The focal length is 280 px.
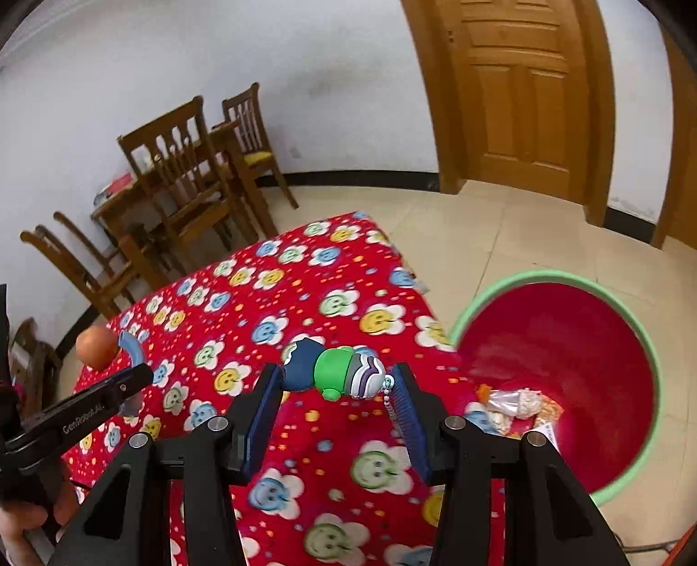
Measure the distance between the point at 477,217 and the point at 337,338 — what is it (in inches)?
51.57

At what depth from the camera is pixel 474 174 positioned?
154.6 cm

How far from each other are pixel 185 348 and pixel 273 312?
0.12 meters

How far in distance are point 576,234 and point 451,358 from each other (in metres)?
1.36

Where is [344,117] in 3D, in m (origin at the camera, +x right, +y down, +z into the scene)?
(-0.015, -1.047, 1.559)

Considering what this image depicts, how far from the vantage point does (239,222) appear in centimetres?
132.7

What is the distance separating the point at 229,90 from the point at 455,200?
1.98 meters

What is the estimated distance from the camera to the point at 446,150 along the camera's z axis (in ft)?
4.43

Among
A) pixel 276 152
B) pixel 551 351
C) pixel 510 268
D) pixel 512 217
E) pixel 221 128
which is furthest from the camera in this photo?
pixel 276 152

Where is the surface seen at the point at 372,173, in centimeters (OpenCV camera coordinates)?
(16.1, -72.0, 175.6)

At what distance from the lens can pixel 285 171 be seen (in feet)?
7.21

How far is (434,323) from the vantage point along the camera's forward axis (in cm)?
22.6

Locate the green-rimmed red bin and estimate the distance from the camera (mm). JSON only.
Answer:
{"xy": [573, 373], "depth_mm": 281}

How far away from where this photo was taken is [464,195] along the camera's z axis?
1479 mm

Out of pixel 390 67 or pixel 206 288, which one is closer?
pixel 206 288

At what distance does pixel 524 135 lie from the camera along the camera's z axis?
3.867ft

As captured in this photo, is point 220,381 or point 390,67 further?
point 390,67

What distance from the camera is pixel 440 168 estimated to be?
1.44 metres

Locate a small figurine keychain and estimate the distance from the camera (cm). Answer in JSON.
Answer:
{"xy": [334, 371], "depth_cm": 11.1}
